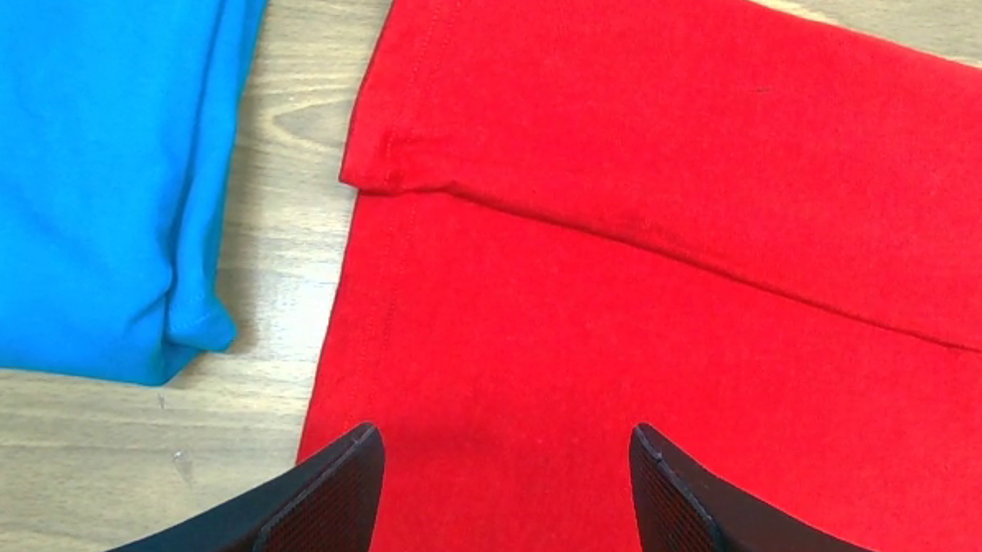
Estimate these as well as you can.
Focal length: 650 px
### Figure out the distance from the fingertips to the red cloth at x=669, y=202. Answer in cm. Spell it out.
thirteen centimetres

